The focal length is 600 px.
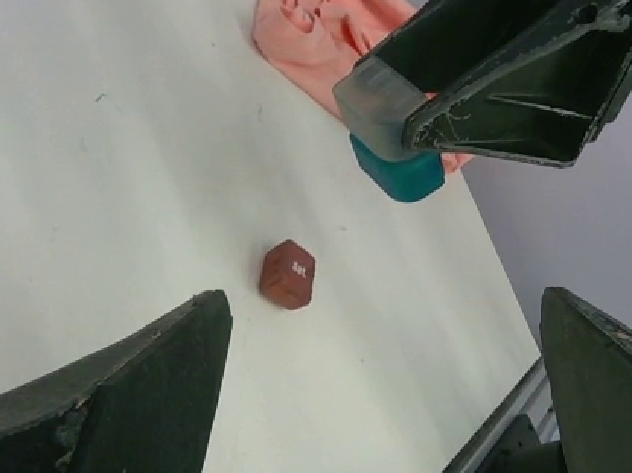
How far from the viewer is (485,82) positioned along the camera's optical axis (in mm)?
214

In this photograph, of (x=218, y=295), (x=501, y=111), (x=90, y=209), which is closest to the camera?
(x=218, y=295)

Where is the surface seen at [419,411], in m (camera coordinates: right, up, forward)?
(0.082, -0.138, 0.463)

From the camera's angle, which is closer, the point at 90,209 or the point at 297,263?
the point at 90,209

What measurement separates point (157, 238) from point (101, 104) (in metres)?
0.08

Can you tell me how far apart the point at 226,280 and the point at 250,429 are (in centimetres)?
8.7

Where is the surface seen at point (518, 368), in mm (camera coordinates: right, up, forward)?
(226, -148, 644)

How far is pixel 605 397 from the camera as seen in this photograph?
99 mm

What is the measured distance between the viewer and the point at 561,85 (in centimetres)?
23.0

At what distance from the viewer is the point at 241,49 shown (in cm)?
47.2

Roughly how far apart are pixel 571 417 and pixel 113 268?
0.24 m

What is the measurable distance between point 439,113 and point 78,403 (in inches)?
6.58

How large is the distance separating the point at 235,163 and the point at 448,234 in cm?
30.4

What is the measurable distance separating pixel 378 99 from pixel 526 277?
0.62 metres

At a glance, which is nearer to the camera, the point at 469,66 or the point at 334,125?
the point at 469,66

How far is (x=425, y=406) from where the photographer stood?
47.3cm

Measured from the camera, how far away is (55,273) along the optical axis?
28.5 cm

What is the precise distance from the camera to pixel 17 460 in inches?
2.71

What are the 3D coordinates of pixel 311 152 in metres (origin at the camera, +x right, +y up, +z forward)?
(-0.003, 0.069, 0.490)

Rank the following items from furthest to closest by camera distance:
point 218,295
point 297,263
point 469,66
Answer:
point 297,263
point 469,66
point 218,295

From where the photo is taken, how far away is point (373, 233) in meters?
0.52

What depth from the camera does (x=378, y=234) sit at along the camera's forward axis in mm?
520

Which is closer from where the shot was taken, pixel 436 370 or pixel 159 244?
pixel 159 244
